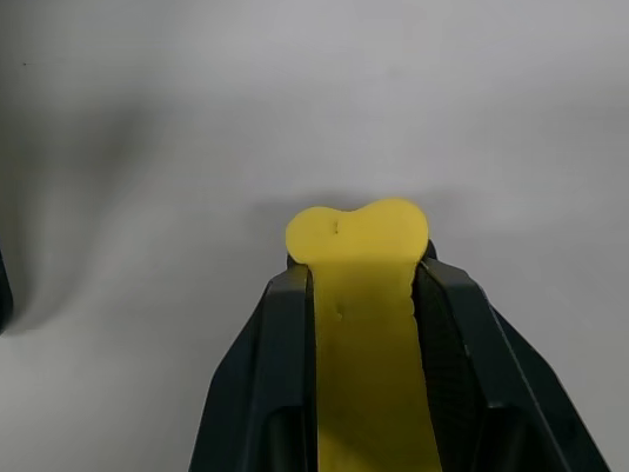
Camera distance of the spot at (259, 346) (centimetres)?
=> 6.9
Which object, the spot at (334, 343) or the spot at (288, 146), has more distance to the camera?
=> spot at (288, 146)
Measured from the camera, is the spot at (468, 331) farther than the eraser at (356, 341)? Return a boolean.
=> False
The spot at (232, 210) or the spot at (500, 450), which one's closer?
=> spot at (500, 450)
